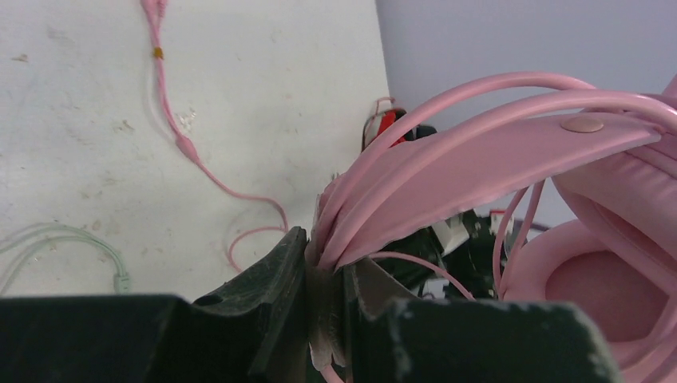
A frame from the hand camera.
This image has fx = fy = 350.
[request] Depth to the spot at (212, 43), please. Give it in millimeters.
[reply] 448 mm.
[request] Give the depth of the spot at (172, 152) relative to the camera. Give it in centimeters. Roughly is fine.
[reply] 40 cm.
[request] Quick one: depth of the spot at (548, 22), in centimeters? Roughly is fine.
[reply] 65 cm.
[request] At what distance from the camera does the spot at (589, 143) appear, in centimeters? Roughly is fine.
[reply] 10 cm.
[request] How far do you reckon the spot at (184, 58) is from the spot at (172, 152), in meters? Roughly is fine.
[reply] 0.12 m.
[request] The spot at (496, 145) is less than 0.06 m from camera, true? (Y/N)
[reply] N.
